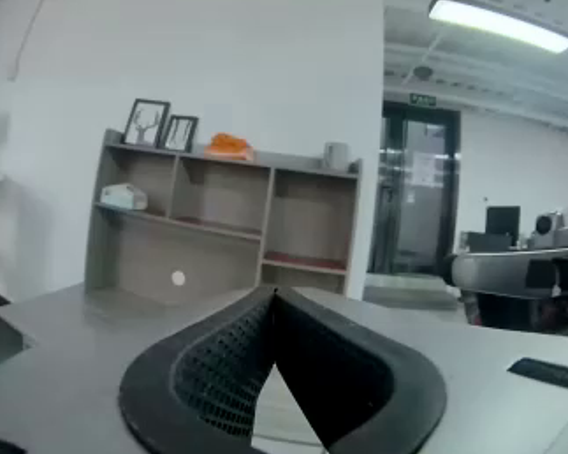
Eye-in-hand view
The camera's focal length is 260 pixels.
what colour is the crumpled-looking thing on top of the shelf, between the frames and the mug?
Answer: orange
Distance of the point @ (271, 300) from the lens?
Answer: 112 mm
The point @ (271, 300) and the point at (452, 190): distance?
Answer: 3725 mm
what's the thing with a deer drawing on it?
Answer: a framed picture
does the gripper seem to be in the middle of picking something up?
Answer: no, it doesn't seem to be holding anything
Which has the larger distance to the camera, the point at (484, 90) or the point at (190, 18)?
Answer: The point at (484, 90)
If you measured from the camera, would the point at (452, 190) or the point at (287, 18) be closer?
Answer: The point at (287, 18)
